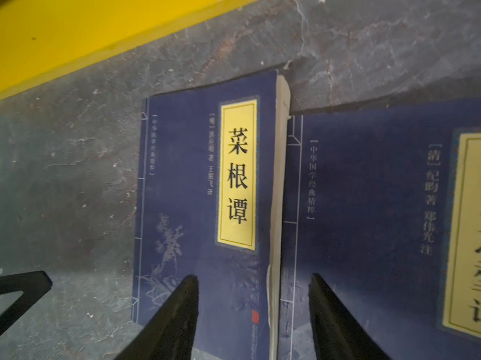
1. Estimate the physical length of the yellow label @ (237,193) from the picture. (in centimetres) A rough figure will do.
9 centimeters
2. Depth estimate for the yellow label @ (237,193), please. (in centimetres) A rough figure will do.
14 centimeters
